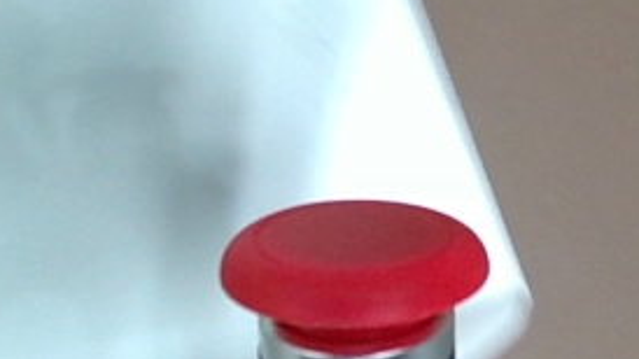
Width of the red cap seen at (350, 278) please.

0.039 m

